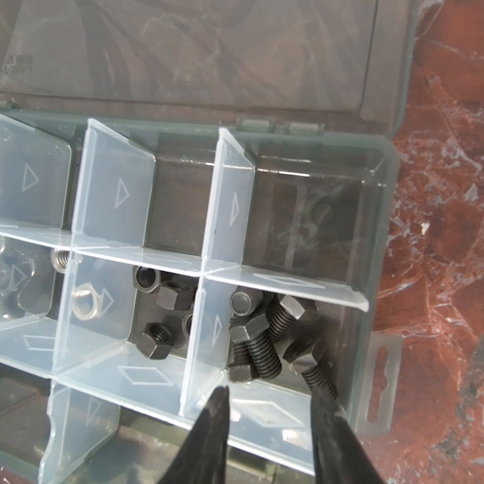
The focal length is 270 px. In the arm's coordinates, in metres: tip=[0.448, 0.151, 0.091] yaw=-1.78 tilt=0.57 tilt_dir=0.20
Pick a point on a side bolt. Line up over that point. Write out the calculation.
Side bolt: pixel (248, 331)
Spot straight below the gripper: (294, 337)
Gap right in the image ≈ -0.021 m
Gap up in the image ≈ 0.008 m
Image right, in the arm's axes = (cos(yaw), sin(yaw)) = (cos(-1.78), sin(-1.78)) = (-0.208, -0.978)
Image up, in the arm's axes = (-sin(yaw), cos(yaw)) = (0.978, -0.208)
Move = gap right * image right + gap up * image up = -0.021 * (-0.208, -0.978) + 0.008 * (0.978, -0.208) = (0.012, 0.019) m
Goal = tip + move = (0.448, 0.151) + (0.012, 0.019) = (0.460, 0.170) m
Distance to move = sqrt(0.012^2 + 0.019^2) = 0.022 m
Already lined up (within 0.02 m)? 0.022 >= 0.02, so no
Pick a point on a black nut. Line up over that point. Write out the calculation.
Black nut: pixel (157, 340)
Spot straight below the gripper: (294, 337)
Gap right in the image ≈ -0.084 m
Gap up in the image ≈ -0.001 m
Image right, in the arm's axes = (cos(yaw), sin(yaw)) = (cos(-1.78), sin(-1.78)) = (-0.208, -0.978)
Image up, in the arm's axes = (-sin(yaw), cos(yaw)) = (0.978, -0.208)
Move = gap right * image right + gap up * image up = -0.084 * (-0.208, -0.978) + (-0.001) * (0.978, -0.208) = (0.016, 0.082) m
Goal = tip + move = (0.448, 0.151) + (0.016, 0.082) = (0.464, 0.233) m
Distance to move = sqrt(0.016^2 + 0.082^2) = 0.084 m
Already lined up (within 0.02 m)? 0.084 >= 0.02, so no
